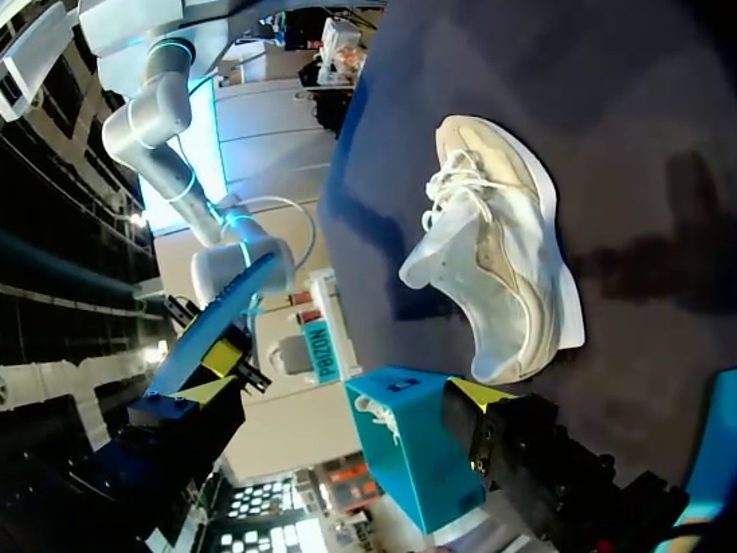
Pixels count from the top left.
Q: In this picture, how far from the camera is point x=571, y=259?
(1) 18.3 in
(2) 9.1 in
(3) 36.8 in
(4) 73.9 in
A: 2
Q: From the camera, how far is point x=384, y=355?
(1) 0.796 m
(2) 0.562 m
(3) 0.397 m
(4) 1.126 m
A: 1
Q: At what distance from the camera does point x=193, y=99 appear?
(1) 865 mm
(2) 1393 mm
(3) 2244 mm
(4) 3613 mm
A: 2
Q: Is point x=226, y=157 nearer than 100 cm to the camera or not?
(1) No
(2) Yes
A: 1
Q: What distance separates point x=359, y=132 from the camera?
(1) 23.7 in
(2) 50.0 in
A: 1
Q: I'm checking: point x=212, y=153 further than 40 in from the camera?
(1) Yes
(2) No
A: 1
